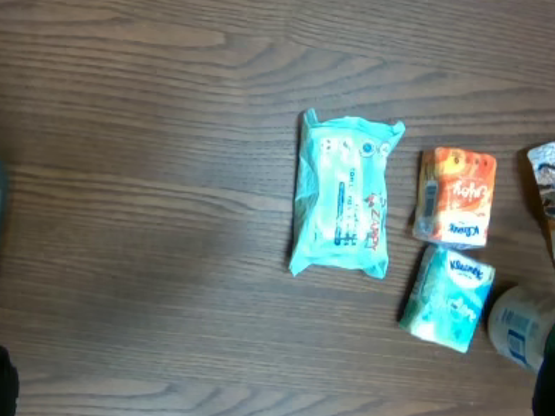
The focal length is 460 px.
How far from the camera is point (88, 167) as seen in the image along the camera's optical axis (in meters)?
0.35

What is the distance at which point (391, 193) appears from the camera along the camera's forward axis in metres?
0.39

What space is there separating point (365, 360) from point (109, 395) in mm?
214

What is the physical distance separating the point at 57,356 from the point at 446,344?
0.31 meters

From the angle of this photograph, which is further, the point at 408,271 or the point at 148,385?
the point at 408,271

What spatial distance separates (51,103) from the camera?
13.41 inches

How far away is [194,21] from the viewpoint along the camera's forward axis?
35.6 cm

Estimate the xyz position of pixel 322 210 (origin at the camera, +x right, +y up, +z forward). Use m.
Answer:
(0.034, -0.002, 0.357)

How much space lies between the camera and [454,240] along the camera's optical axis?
367 mm

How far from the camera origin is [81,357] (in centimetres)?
35.5

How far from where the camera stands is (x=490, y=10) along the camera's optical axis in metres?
0.40

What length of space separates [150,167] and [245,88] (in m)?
0.10

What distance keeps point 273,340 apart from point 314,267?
0.07 m

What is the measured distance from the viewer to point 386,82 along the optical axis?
38.5 cm

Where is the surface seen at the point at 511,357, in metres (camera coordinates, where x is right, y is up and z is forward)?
(0.191, -0.123, 0.384)

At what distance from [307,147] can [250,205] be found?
6.4 cm

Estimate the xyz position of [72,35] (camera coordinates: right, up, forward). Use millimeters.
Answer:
(-157, 132, 341)

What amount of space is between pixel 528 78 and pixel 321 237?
0.23 meters

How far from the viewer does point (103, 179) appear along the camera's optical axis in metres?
0.35

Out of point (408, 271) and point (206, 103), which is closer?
point (206, 103)

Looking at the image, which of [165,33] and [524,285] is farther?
[524,285]
